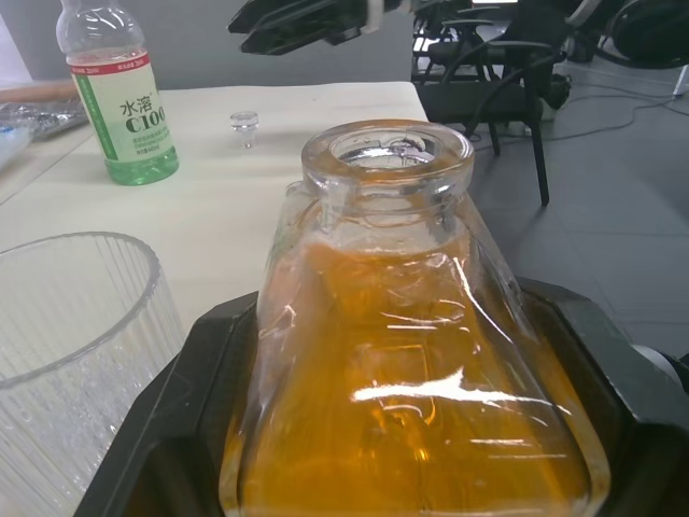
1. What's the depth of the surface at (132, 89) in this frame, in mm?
345 mm
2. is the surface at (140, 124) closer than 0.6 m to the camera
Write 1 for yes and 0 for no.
1
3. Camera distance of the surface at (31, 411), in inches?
4.1 in
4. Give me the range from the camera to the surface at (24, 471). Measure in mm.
115 mm
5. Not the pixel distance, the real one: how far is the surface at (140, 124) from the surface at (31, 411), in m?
0.310 m
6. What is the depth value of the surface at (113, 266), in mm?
148 mm
